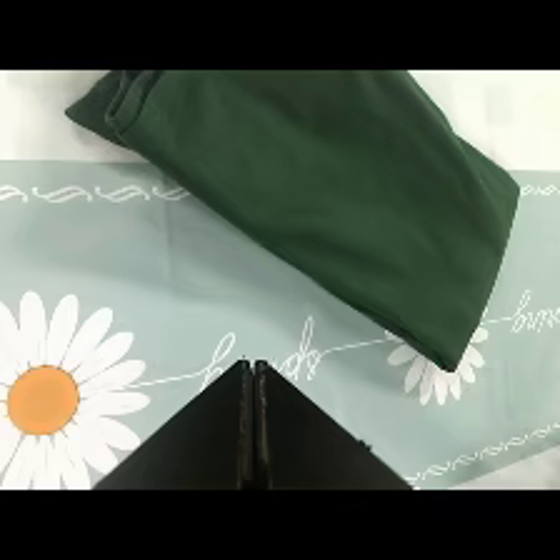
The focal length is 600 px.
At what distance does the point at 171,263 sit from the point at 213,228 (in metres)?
0.037

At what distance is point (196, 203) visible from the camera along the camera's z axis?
38.0cm

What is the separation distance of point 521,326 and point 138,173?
371mm

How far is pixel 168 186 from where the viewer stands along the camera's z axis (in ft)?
1.216

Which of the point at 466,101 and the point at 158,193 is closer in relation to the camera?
the point at 158,193

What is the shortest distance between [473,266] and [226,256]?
19.6cm

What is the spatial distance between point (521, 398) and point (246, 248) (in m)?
0.308

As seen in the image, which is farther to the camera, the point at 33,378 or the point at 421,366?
the point at 421,366

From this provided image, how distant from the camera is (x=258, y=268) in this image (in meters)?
0.402

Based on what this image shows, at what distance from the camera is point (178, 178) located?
0.359 metres

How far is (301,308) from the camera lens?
1.375 feet

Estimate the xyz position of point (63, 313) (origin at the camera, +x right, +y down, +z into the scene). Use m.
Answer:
(-0.110, 0.013, 0.336)

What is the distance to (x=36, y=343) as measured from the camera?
1.077ft

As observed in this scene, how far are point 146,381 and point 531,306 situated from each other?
1.214ft

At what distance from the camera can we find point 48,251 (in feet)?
1.092

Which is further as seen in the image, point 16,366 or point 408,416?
point 408,416

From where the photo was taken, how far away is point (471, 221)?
0.450 m

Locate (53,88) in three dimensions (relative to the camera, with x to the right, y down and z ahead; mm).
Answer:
(-116, -113, 336)

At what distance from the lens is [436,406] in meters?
0.485

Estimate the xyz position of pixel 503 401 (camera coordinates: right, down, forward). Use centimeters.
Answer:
(21.3, 9.8, 52.7)

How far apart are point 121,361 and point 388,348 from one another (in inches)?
8.25
